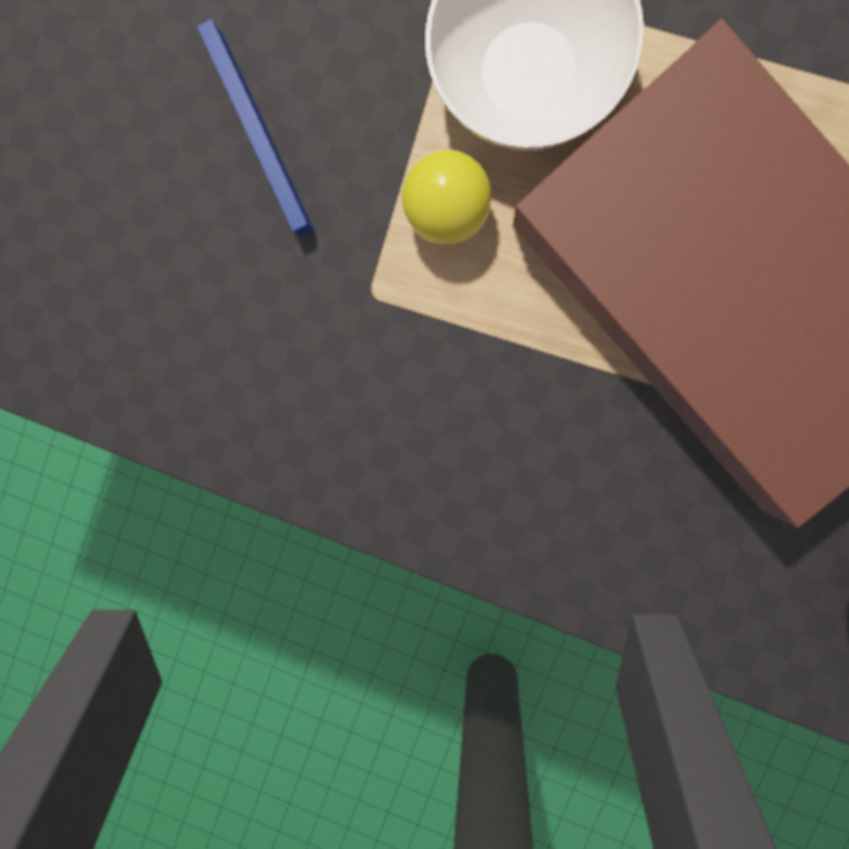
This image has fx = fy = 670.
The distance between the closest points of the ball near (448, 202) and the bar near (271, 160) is 6.5cm.
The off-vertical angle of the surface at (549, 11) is 53 deg.
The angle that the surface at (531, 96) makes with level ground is 0 deg.
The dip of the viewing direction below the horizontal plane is 83 deg.
